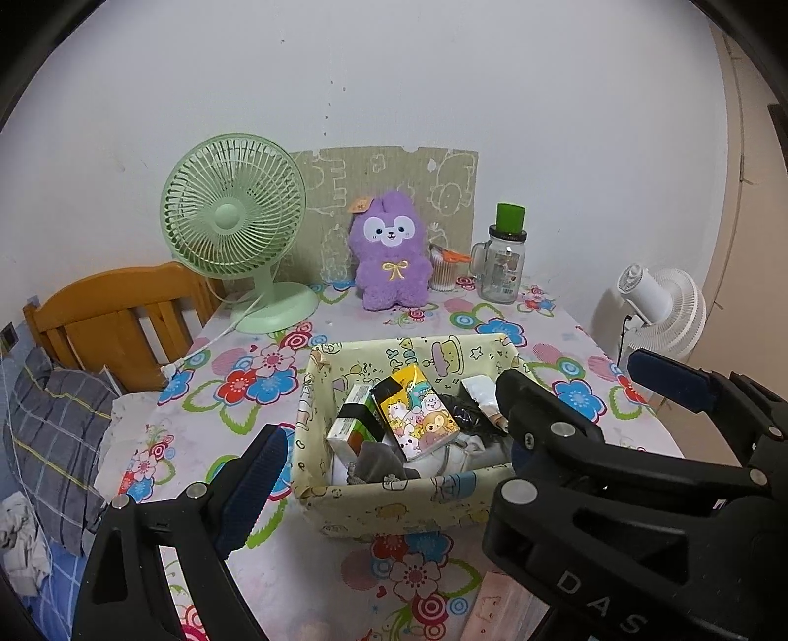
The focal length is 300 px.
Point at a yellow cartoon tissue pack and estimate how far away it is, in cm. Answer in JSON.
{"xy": [422, 426], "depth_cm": 24.1}
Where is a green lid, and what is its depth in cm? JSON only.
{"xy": [510, 217], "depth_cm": 46.9}
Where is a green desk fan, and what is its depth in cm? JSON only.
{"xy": [234, 198], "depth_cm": 31.2}
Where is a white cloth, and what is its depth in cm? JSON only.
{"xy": [141, 404], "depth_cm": 42.4}
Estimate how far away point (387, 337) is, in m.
0.465
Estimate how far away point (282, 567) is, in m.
0.190
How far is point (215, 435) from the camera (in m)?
0.298
